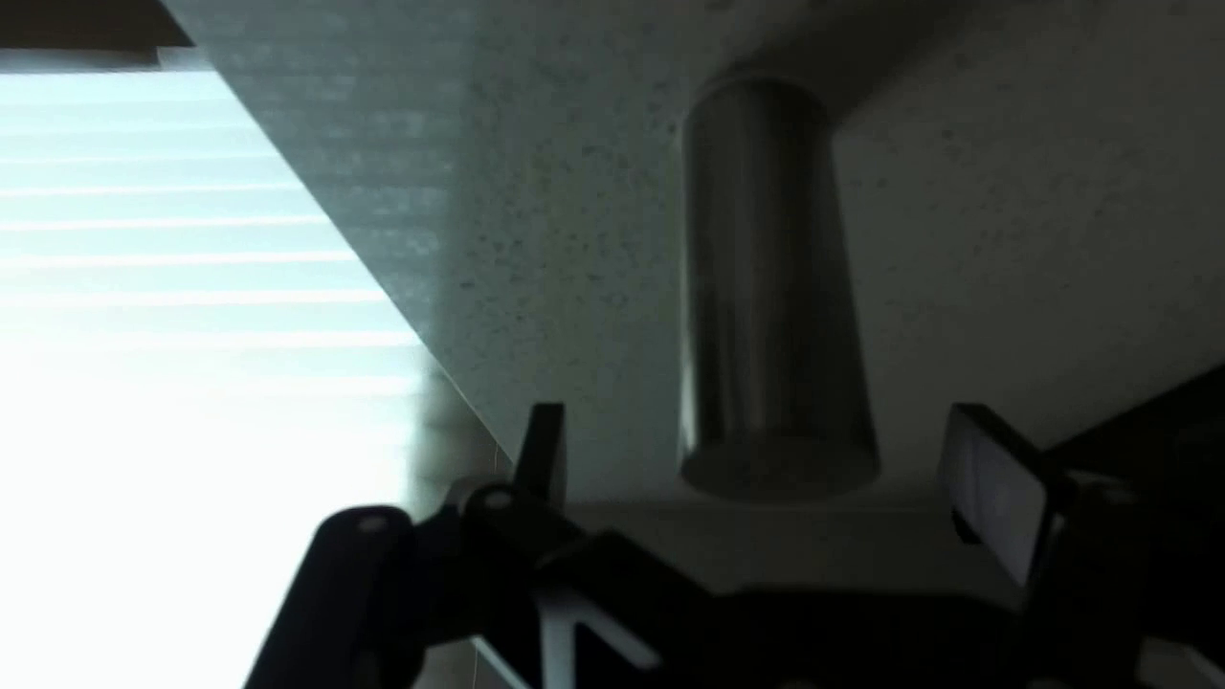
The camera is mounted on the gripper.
What does the shiny silver cylindrical container measure across? Answer in mm.
Roughly 31 millimetres.
From the image, estimate how long the shiny silver cylindrical container really is. Answer in mm.
I'd put the shiny silver cylindrical container at 83 millimetres.
Estimate depth: the shiny silver cylindrical container. Answer in mm.
Close to 111 millimetres.
